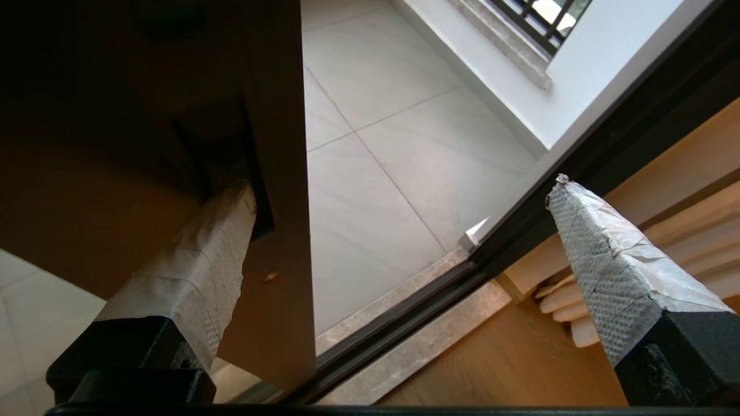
Seen from the camera, the spot at pixel (389,386) lies at a depth of 1049 mm.
A straight line from the spot at pixel (455,303) to the spot at pixel (421,344) would be 176 mm long.
From the lens, the spot at pixel (383,203) is about 1359 mm away.
Taking depth into account, the spot at pixel (383,203) and the spot at pixel (389,386) are 608 mm apart.
The spot at pixel (626,136) is at a depth of 681 mm.
